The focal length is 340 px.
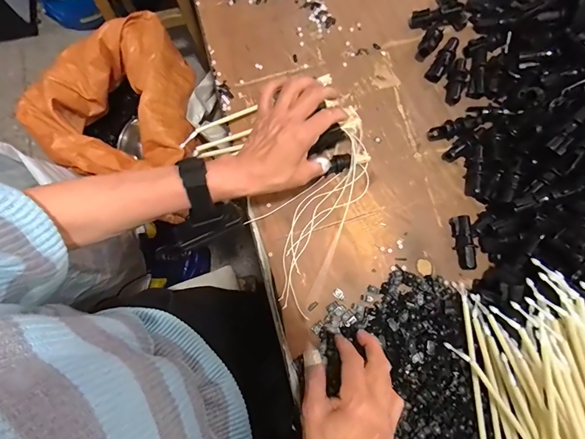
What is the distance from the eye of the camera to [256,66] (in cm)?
49.1

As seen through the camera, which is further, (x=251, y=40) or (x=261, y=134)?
(x=251, y=40)

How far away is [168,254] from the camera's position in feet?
2.811

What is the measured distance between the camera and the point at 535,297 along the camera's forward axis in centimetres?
34.5

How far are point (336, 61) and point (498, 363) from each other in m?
0.431

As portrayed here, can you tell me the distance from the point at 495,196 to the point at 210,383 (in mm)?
402

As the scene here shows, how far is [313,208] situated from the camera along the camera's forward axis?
0.443 metres

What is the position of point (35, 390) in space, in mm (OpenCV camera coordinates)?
(-134, 89, 178)

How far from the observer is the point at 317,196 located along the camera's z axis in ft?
1.468

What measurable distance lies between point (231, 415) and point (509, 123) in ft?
1.602

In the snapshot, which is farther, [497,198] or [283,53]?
[283,53]

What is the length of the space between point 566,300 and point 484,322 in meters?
0.079

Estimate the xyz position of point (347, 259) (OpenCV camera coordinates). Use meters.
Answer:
(0.070, 0.050, 0.433)

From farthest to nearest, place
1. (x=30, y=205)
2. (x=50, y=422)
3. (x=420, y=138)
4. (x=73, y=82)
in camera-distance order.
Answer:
(x=73, y=82)
(x=420, y=138)
(x=30, y=205)
(x=50, y=422)

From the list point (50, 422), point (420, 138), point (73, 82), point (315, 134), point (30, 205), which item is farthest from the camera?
point (73, 82)

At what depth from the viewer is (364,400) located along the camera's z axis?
29.2 centimetres

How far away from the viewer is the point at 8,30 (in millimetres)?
1256

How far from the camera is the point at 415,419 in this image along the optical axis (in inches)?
14.58

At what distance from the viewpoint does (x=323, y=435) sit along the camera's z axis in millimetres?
290

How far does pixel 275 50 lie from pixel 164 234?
1.748ft

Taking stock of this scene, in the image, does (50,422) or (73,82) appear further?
(73,82)

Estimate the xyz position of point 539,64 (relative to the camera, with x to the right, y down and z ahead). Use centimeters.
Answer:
(31.4, -19.7, 43.4)

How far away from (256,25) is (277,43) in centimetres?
4.6
